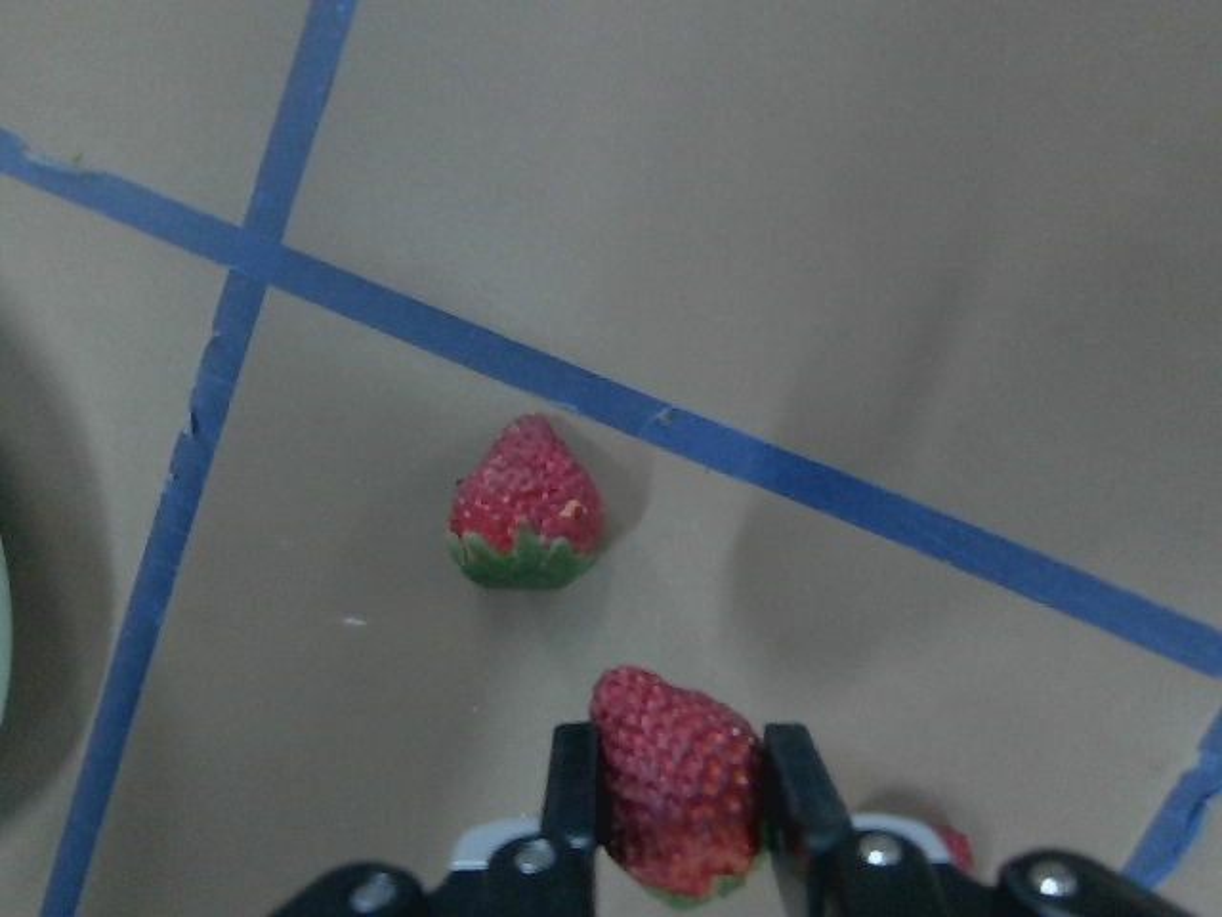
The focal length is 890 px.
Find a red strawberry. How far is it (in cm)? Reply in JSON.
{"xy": [669, 772], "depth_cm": 13.7}
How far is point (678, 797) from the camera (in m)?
0.135
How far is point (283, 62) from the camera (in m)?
0.192
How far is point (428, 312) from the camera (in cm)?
19.7
